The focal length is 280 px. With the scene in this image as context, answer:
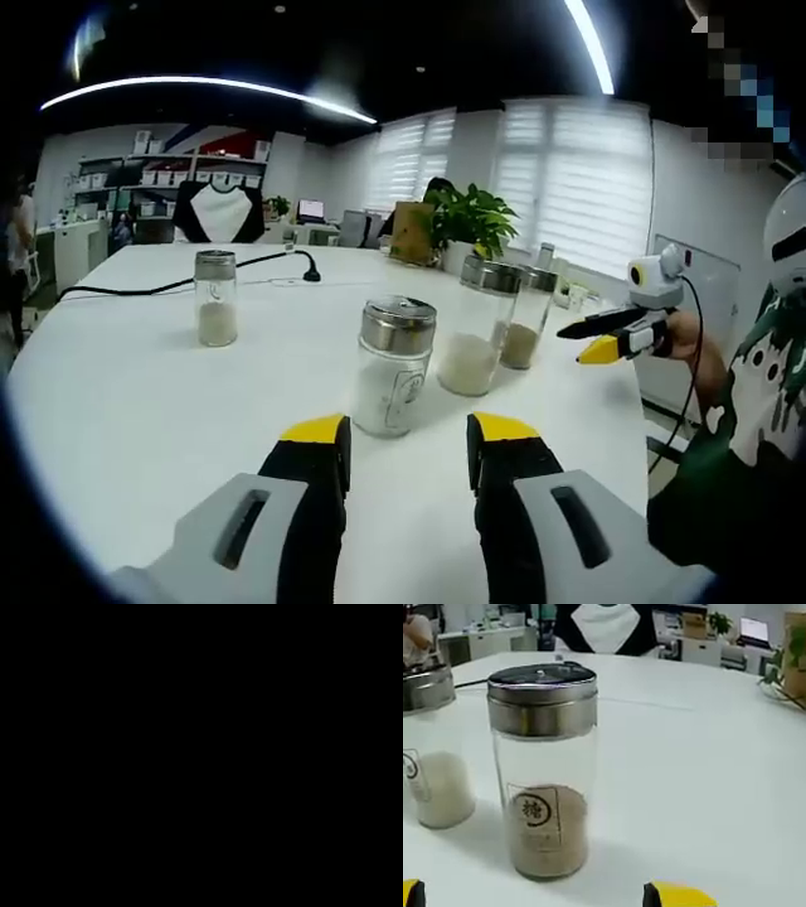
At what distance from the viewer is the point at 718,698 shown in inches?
23.11

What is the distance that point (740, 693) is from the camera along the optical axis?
66.2cm

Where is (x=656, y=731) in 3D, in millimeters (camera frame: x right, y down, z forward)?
(74, -32, 392)

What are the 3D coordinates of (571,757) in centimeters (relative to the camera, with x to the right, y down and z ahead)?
(-1.5, 0.1, 13.0)

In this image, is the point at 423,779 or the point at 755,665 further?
the point at 755,665

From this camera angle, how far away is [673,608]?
4152 mm

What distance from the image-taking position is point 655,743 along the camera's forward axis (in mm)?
356

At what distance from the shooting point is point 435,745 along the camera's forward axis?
6.48 inches

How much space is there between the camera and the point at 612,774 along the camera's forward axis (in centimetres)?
28.4

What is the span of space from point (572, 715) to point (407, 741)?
0.393ft

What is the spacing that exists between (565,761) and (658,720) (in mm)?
328

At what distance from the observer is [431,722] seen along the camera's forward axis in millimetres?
158

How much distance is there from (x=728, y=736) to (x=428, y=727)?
0.39 metres

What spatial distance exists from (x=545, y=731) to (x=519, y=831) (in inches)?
2.43

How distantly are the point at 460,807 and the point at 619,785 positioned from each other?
0.472 feet

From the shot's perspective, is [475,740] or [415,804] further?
[475,740]

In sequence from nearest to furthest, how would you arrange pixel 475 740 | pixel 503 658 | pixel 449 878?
pixel 449 878 → pixel 475 740 → pixel 503 658

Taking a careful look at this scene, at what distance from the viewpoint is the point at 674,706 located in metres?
0.50

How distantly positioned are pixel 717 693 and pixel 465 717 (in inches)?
21.45

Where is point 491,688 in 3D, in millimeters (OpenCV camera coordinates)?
(-49, -30, 117)

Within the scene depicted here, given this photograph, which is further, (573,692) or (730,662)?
(730,662)

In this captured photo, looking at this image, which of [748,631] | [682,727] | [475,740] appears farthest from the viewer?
[748,631]

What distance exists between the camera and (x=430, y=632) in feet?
5.97
